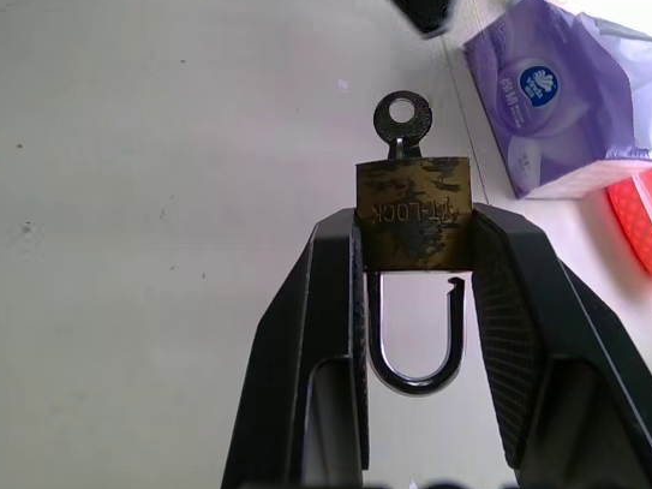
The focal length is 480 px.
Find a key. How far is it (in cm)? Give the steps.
Position in the image: (400, 120)
Edge pixels: (374, 126), (431, 122)
Span in pixels = sqrt((431 - 374)**2 + (126 - 122)**2) = 57 px
Actual span ~ 1.3 cm
Distance from the camera = focal length * actual span / span in pixels = 480 * 1.3 / 57 = 10.9 cm
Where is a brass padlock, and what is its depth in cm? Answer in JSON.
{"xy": [412, 216], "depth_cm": 9.2}
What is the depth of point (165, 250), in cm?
16.6
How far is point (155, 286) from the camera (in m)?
0.160
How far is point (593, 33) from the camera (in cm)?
26.4
